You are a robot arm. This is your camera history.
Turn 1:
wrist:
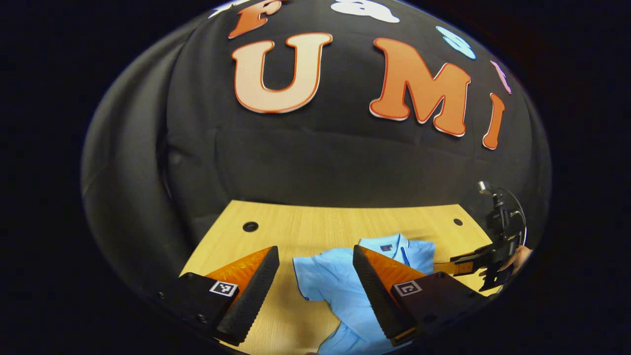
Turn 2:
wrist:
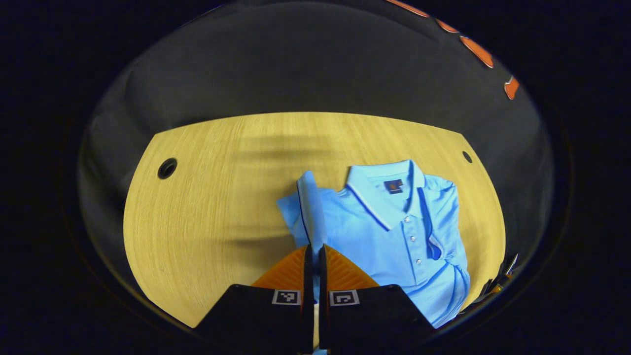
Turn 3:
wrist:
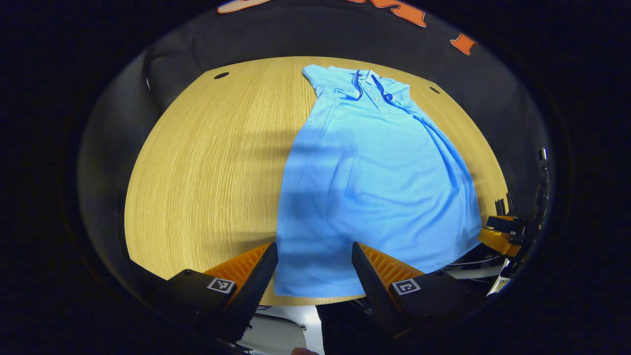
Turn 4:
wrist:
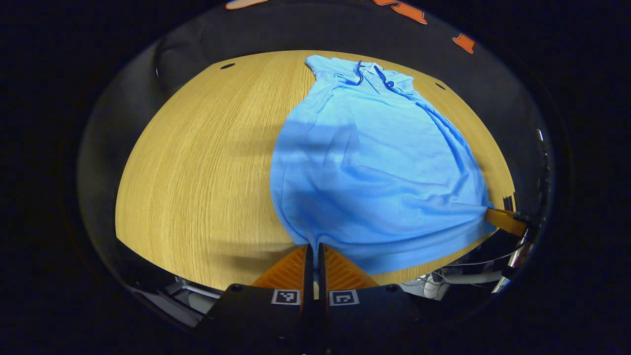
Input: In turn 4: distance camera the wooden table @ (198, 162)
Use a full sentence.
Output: Seen from the camera, the wooden table @ (198, 162) lies at a depth of 17.2 cm.
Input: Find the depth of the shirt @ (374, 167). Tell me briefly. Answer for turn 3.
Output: Measured from the camera, the shirt @ (374, 167) is 21.8 cm away.
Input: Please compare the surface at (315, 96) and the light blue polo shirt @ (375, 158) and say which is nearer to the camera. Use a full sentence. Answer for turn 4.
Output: Of the surface at (315, 96) and the light blue polo shirt @ (375, 158), nearest the camera position is the light blue polo shirt @ (375, 158).
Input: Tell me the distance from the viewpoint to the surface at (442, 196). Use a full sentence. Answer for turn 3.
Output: The camera is separated from the surface at (442, 196) by 20.5 cm.
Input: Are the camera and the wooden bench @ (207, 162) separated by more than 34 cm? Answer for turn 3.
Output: No.
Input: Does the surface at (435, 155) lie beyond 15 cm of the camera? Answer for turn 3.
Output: Yes.
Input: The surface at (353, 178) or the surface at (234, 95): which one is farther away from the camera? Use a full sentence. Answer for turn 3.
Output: Of the two, the surface at (353, 178) and the surface at (234, 95), the farther is the surface at (234, 95).
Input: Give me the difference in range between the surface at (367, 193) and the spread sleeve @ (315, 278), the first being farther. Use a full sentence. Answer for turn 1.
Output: The range offset of the surface at (367, 193) beyond the spread sleeve @ (315, 278) is 24.2 cm.
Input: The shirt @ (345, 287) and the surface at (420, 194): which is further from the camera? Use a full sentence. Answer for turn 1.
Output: Comparing the shirt @ (345, 287) with the surface at (420, 194), the object at greater depth is the surface at (420, 194).
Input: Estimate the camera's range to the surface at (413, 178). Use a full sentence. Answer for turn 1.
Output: Seen from the camera, the surface at (413, 178) lies at a depth of 48.1 cm.
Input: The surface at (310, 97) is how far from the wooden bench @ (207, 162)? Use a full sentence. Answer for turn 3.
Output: distance from the wooden bench @ (207, 162) to the surface at (310, 97) is roughly 24.3 cm
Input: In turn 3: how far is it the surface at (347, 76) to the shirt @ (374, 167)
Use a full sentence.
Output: distance from the surface at (347, 76) to the shirt @ (374, 167) is roughly 33.0 cm
